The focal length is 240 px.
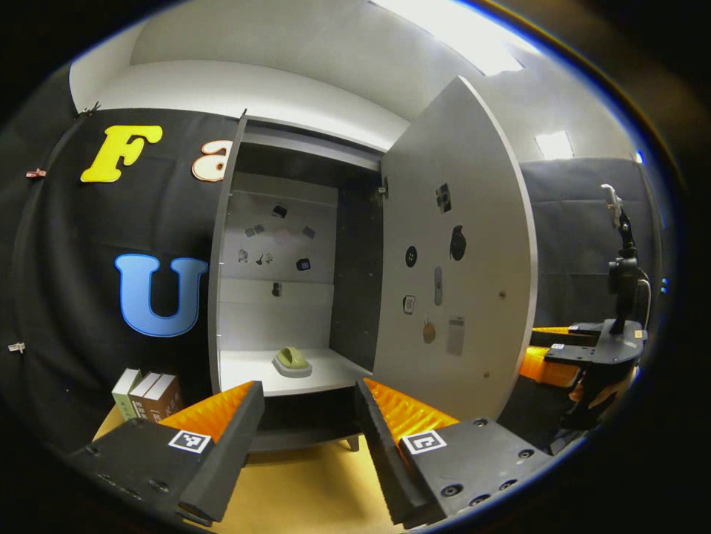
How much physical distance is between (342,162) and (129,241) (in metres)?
0.757

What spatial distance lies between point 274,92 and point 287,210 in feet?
3.366

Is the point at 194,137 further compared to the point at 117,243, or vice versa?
the point at 194,137

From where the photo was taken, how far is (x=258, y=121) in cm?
39.4

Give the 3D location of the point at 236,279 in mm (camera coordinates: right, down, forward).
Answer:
(-330, 41, 601)

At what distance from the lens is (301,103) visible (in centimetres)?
105.5

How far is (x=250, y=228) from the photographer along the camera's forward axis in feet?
2.076

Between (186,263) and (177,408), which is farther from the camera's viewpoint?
(186,263)

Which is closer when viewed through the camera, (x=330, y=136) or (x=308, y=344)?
(x=330, y=136)

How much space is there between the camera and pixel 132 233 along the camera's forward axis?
533 mm

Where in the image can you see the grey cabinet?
(221, 245)

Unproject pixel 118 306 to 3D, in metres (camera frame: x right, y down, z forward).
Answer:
(-0.781, 0.154, 0.485)

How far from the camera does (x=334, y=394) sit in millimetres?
511

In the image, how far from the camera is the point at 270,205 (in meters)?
0.664

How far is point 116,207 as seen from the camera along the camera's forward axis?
479 millimetres

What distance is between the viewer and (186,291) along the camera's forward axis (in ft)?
2.216

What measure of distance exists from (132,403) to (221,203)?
0.568 metres

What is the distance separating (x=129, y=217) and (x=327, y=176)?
0.707 metres

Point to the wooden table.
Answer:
[297, 490]
